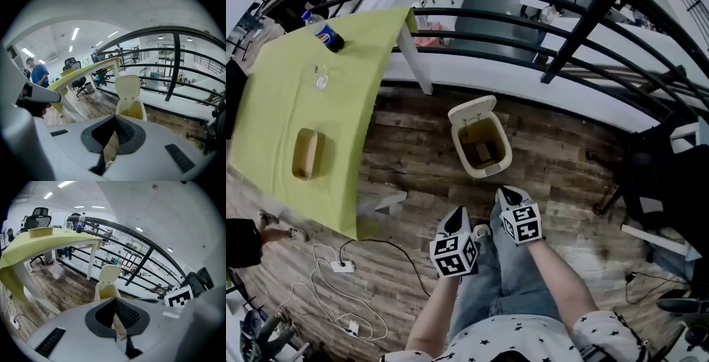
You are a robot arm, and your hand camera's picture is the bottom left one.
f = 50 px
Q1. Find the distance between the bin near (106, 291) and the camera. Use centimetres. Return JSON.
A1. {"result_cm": 65.9}

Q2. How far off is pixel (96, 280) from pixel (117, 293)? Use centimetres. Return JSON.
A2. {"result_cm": 61.8}

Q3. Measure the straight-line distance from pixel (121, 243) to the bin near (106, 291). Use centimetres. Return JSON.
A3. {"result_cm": 69.2}

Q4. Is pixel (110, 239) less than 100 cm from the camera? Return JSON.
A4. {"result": true}

